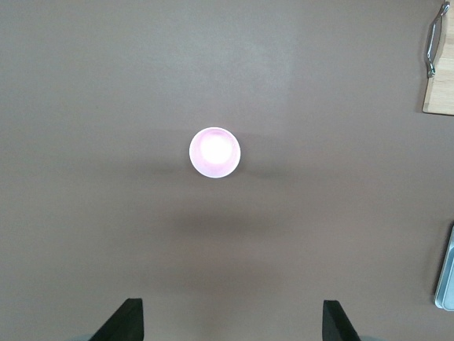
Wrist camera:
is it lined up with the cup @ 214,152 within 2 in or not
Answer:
no
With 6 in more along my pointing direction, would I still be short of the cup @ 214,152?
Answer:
yes
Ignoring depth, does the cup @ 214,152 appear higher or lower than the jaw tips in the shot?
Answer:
higher
